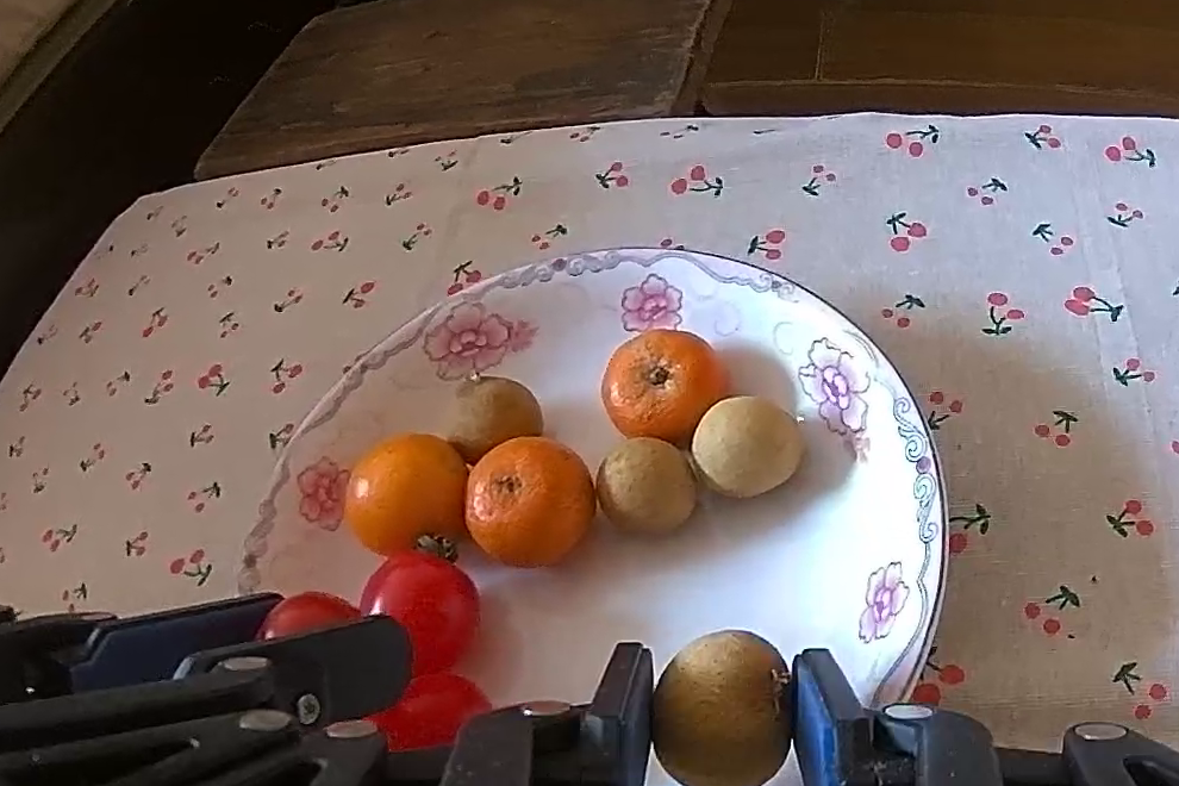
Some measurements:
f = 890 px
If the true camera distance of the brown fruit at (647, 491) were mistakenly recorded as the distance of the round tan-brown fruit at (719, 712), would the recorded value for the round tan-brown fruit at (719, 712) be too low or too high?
too high

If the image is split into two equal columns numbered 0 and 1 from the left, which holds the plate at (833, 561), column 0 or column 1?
column 1

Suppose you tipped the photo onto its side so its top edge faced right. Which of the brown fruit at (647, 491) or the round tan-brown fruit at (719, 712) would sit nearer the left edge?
the round tan-brown fruit

